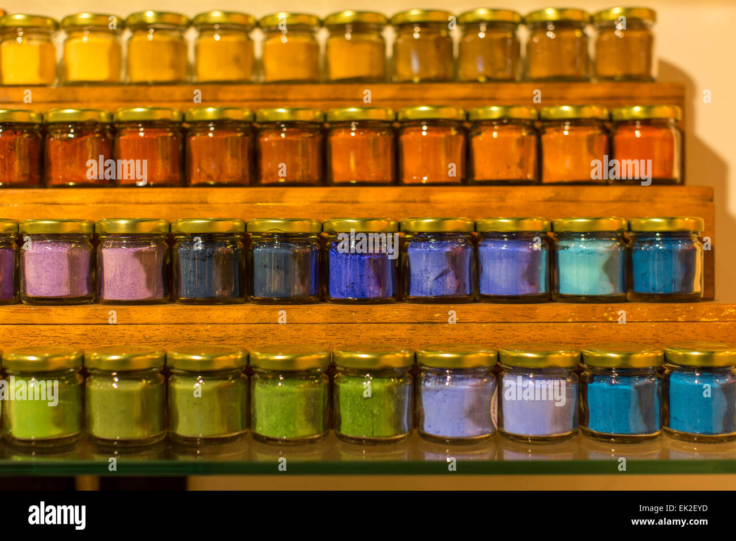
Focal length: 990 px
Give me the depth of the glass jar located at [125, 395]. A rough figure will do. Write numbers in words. five hundred seventy-one millimetres
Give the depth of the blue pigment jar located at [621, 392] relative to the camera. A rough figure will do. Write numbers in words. five hundred seventy-seven millimetres
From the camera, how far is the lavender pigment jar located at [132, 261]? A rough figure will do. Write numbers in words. six hundred twenty-three millimetres
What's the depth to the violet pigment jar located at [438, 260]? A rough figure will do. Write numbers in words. six hundred twenty-two millimetres
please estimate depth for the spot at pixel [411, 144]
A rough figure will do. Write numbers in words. six hundred sixty-eight millimetres
